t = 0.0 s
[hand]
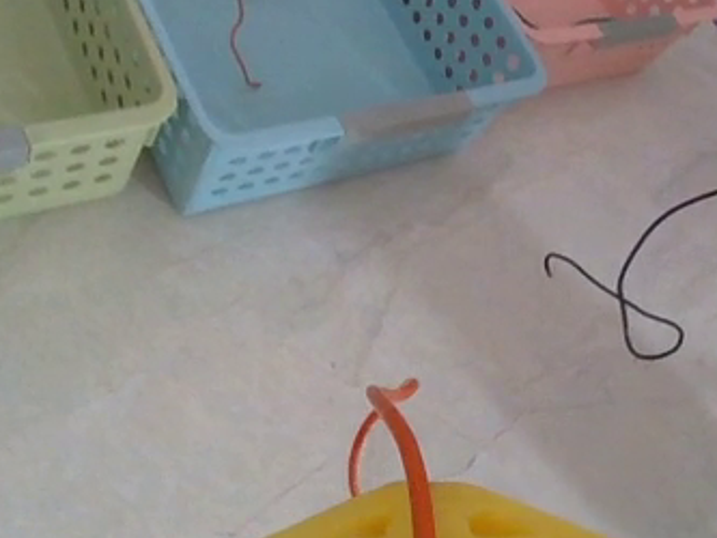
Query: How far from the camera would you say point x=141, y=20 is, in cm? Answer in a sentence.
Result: I'd say 36.9 centimetres.
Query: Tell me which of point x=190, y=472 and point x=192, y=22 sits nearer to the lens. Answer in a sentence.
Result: It looks like point x=190, y=472 is nearer.
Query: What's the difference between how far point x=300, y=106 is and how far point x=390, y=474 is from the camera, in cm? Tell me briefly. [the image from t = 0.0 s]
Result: by 7.6 centimetres
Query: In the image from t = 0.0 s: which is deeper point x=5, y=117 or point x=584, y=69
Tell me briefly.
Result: Point x=584, y=69, by depth.
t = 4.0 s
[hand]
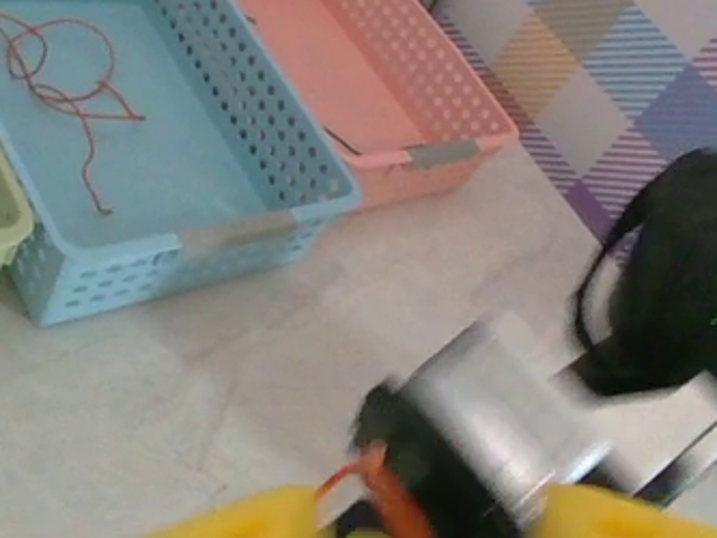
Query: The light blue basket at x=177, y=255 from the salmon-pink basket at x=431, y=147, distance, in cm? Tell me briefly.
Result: Close to 23.8 centimetres.
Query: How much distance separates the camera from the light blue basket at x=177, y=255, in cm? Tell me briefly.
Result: Approximately 46.9 centimetres.
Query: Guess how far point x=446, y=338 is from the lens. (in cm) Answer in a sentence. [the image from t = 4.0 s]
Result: I'd say 63.6 centimetres.
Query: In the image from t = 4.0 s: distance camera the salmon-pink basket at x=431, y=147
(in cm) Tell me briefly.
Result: Close to 63.1 centimetres.
